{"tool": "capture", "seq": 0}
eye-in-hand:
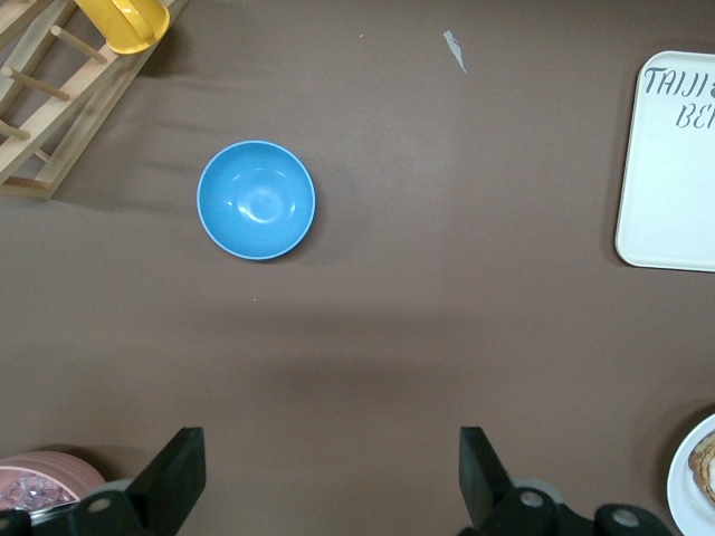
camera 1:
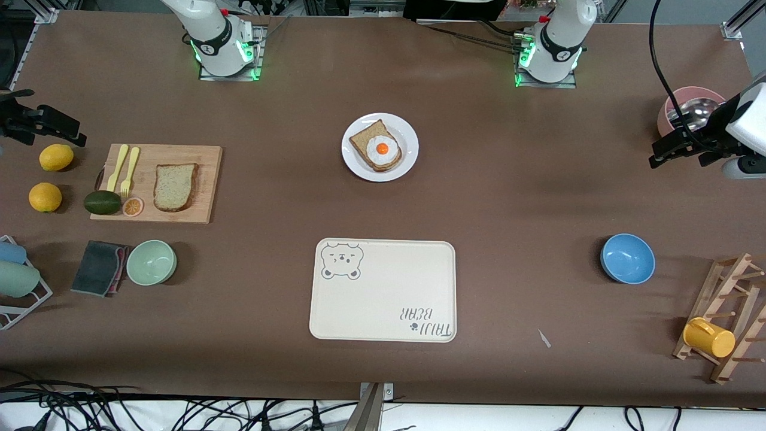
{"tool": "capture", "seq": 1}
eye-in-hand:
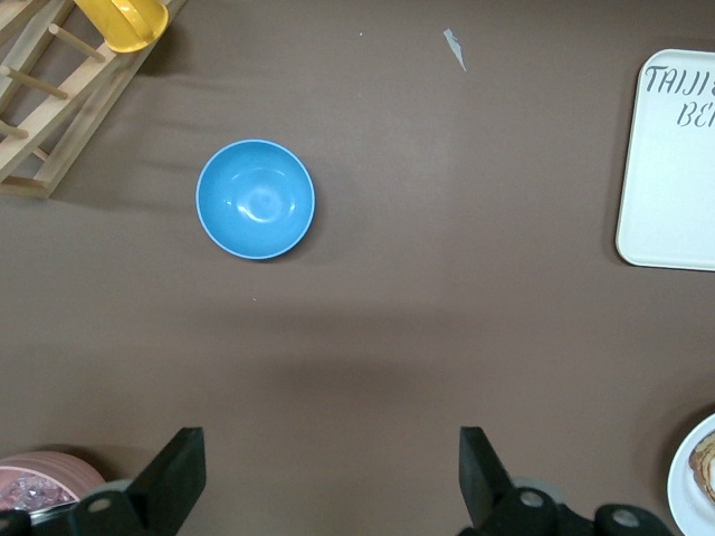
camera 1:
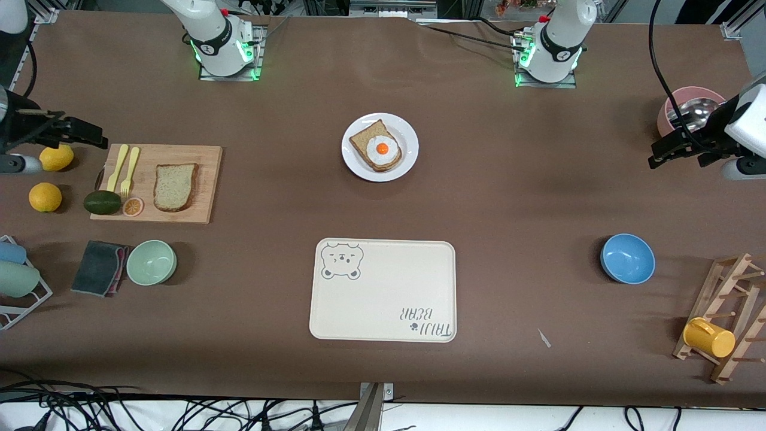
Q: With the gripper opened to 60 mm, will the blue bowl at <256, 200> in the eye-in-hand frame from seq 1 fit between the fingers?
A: no
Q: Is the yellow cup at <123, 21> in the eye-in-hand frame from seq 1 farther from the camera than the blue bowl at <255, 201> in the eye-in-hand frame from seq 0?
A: no
